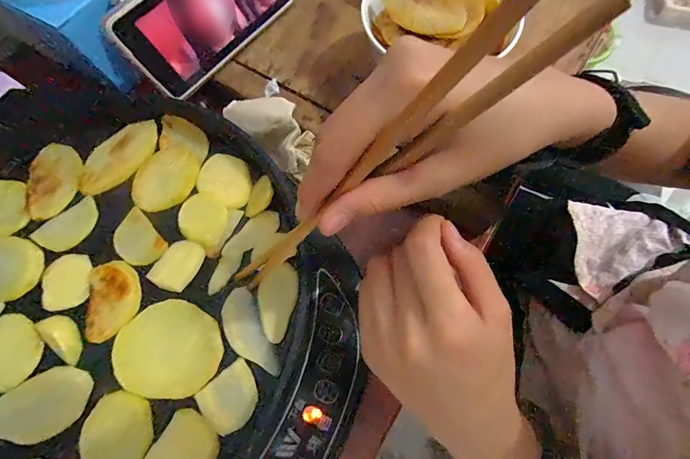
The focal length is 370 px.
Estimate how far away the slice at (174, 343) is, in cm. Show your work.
Opposite edges: (111, 350), (224, 350)
True size ≈ 7.7 cm
Size in pixels = 224 − 111 = 113 px
Depth = focal length × true size ÷ size in pixels = 370 × 7.7 ÷ 113 = 25.2 cm
